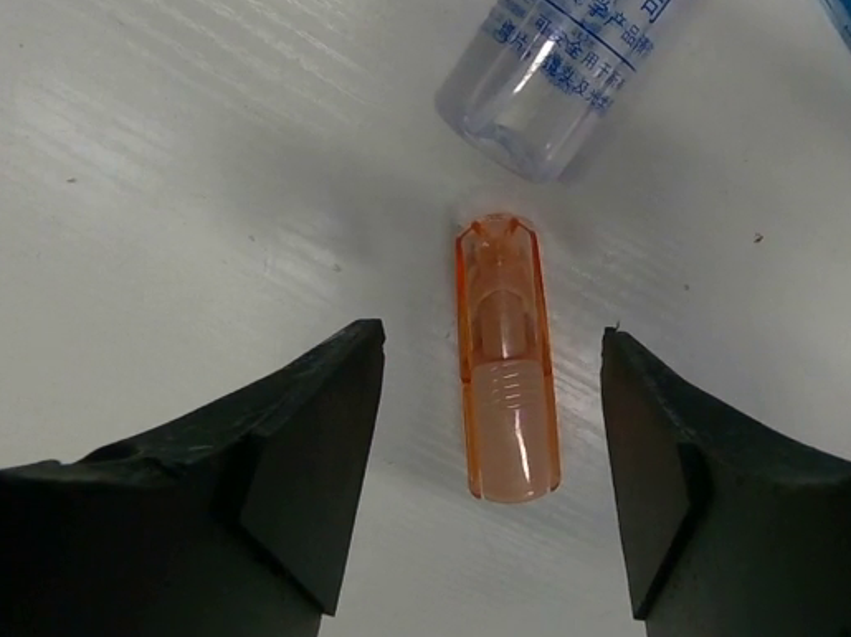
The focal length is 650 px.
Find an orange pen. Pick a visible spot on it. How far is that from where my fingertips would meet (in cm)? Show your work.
Where the fingertips would meet: pixel (487, 339), depth ≈ 14.9 cm
Orange pen: pixel (504, 342), depth ≈ 16.4 cm
Forward = object depth - fingertip depth = 16.4 - 14.9 = 1.5 cm
Right of the fingertips ≈ 0.4 cm
Down from the fingertips ≈ 0.2 cm
Distance = √(forward² + right² + down²) = √(1.5² + 0.4² + 0.2²) = 1.6 cm
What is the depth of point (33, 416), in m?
0.18
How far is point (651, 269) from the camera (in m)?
0.17
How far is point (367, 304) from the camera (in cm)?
17.1
